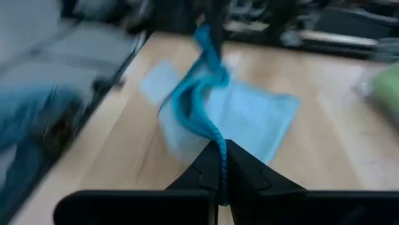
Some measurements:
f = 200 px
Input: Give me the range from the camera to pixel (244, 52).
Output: About 544 mm from the camera.
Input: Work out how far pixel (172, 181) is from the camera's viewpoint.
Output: The camera is 256 mm from pixel (172, 181).
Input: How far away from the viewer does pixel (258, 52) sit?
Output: It's about 549 mm away.
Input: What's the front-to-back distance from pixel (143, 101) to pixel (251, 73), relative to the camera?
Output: Close to 105 mm.
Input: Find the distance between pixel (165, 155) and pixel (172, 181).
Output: Estimated: 40 mm.
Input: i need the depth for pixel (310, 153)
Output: Pixel (310, 153) sits about 310 mm away.
